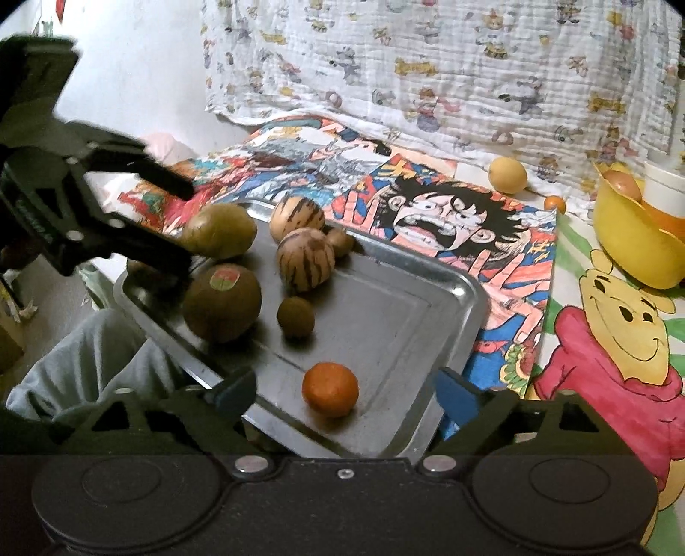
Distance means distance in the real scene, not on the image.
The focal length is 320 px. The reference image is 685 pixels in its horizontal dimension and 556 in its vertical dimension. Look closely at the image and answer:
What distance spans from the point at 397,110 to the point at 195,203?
1.196 ft

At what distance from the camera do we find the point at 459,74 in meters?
0.389

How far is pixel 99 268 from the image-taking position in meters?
0.299

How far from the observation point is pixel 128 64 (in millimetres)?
764

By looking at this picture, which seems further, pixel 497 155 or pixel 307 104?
pixel 307 104

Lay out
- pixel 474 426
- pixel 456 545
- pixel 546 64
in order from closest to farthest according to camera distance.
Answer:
pixel 456 545 < pixel 474 426 < pixel 546 64

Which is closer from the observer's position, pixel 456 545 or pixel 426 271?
pixel 456 545

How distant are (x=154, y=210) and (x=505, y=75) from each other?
531 millimetres

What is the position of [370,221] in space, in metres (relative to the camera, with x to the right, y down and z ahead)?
(0.028, -0.083, 0.354)

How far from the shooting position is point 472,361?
21.0 centimetres

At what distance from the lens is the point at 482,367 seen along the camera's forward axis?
0.669ft

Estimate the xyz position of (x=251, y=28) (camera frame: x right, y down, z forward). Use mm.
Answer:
(-207, -583, 493)

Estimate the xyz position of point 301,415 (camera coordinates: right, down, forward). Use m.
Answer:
(-0.028, 0.076, 0.190)

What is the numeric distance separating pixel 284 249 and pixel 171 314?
11.6cm

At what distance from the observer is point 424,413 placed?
0.179 meters

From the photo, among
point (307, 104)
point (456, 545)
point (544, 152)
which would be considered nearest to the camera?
point (456, 545)

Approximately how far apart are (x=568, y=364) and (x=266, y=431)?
22.0cm

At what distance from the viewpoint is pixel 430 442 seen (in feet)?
0.533

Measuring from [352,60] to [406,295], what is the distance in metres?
0.455

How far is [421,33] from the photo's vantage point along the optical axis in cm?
36.8

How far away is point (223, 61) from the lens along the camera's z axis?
57.8cm

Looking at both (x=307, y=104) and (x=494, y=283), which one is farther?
(x=307, y=104)

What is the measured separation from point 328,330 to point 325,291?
4.3 centimetres
